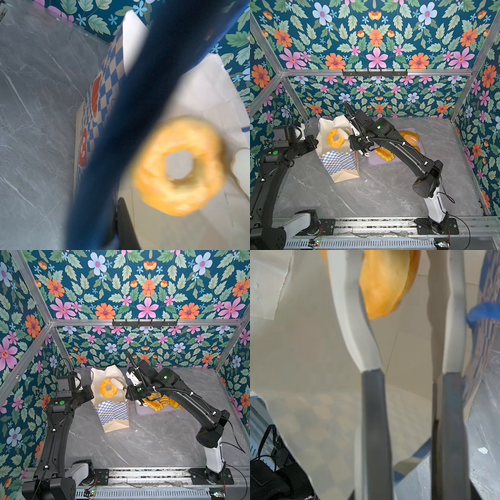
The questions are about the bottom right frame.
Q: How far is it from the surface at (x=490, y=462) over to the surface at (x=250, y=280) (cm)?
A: 35.1 cm
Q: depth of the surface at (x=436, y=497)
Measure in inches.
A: 2.6 in
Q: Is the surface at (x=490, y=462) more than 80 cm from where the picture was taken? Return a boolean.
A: False
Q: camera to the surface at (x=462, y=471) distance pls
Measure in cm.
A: 6.3 cm
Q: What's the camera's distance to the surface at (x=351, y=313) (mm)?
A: 76 mm
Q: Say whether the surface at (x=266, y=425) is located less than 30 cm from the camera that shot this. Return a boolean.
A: False
